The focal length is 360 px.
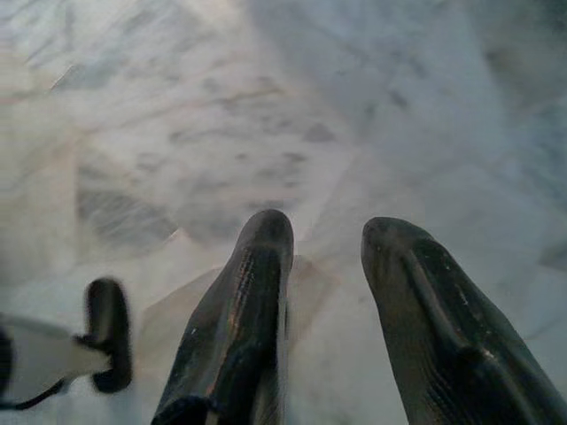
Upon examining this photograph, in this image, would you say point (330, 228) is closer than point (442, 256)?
No

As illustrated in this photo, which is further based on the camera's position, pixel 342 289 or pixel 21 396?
pixel 342 289

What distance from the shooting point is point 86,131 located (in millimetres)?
672

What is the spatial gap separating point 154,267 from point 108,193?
164 millimetres

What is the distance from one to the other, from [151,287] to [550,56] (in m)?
1.079

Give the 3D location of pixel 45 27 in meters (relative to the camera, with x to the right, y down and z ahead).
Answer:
(-0.468, -0.355, 0.695)

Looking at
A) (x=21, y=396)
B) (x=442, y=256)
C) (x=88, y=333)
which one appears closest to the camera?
(x=442, y=256)

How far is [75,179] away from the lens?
66.5 centimetres

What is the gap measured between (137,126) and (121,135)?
3.4 cm

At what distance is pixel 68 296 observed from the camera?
2.135 feet

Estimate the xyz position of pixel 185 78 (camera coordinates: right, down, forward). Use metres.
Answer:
(-0.189, -0.249, 0.676)

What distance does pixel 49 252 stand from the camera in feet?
2.156

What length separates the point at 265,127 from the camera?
2.186ft

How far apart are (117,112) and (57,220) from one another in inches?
9.08

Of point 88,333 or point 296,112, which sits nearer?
point 88,333

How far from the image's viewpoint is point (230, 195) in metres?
0.659

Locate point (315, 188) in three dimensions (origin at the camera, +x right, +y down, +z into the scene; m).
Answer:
(0.057, -0.039, 0.657)

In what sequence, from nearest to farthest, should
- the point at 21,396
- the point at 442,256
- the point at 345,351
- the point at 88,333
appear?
the point at 442,256 → the point at 21,396 → the point at 88,333 → the point at 345,351

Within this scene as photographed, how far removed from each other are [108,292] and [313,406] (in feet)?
1.316

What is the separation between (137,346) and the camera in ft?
2.102

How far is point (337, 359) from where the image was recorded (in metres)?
0.632

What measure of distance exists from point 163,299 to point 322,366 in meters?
0.308

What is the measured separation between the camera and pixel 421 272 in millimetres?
68
